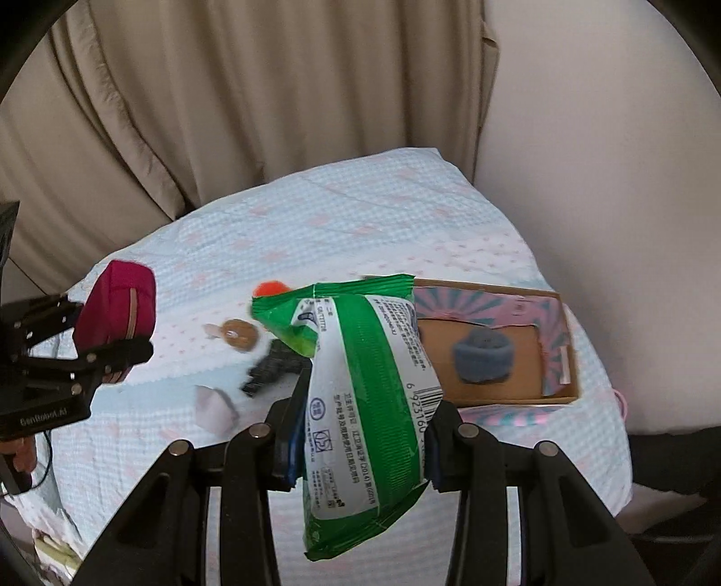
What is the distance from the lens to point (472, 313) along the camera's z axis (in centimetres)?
39.2

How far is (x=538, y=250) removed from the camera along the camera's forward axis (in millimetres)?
634

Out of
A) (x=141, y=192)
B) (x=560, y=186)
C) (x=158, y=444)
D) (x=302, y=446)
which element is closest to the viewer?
(x=302, y=446)

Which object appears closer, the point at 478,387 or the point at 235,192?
the point at 478,387

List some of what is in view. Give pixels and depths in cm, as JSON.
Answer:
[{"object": "green-and-white soft packet", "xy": [360, 405], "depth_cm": 8.7}]

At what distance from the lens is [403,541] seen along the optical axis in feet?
0.877

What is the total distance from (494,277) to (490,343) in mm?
182

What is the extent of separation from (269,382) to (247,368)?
0.053 metres

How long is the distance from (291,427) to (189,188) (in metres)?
0.951

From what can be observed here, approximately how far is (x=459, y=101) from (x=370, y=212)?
1.676ft

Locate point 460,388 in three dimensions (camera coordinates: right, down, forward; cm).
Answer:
(14.3, 11.6, 36.9)

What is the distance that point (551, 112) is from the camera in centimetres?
38.5

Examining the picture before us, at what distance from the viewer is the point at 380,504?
0.243ft

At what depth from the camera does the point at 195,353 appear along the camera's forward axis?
45.8 cm

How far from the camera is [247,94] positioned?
21.46 inches

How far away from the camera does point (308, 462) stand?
0.077m

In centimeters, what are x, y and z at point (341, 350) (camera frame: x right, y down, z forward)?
(-0.7, 1.5, 10.0)

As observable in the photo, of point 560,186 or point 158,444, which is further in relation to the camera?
point 560,186
